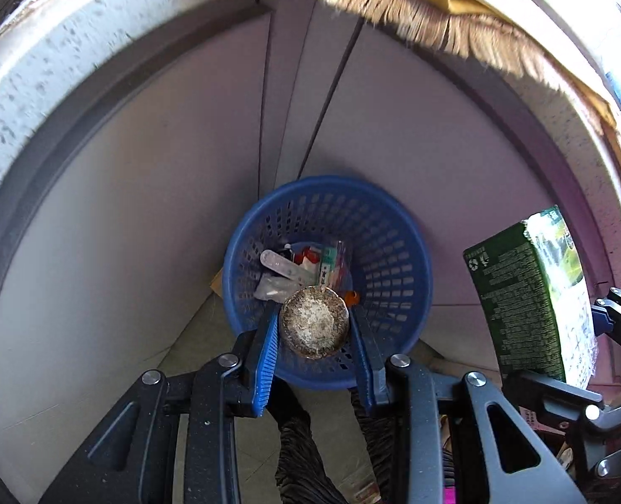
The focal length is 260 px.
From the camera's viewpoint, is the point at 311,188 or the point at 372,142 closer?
the point at 372,142

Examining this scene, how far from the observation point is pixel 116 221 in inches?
6.06

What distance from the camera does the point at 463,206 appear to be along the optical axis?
245mm

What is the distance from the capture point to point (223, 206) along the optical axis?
1.156ft

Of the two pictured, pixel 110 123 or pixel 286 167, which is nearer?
pixel 110 123

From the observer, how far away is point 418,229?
0.31 meters

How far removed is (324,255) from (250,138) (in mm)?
282

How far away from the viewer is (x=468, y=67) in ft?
0.40

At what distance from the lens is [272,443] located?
27.68 inches

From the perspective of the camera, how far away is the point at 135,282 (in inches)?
9.55

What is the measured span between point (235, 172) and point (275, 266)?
190mm

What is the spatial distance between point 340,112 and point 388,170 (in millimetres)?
89

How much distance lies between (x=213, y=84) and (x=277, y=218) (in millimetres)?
230

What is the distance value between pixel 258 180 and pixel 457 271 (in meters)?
0.35

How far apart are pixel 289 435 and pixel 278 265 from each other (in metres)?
0.50

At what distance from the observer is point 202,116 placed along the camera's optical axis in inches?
6.63

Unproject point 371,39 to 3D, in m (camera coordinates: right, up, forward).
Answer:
(0.049, 0.171, 0.152)

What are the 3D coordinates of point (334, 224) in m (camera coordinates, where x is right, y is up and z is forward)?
(0.040, 0.046, 0.436)

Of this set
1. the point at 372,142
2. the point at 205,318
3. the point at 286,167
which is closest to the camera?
the point at 372,142

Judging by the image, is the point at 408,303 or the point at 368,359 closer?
the point at 368,359

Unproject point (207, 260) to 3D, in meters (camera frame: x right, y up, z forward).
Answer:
(-0.190, -0.015, 0.454)

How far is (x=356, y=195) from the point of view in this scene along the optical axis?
0.33 meters

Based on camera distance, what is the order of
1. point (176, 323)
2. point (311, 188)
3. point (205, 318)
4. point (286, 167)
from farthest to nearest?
point (205, 318) → point (176, 323) → point (286, 167) → point (311, 188)
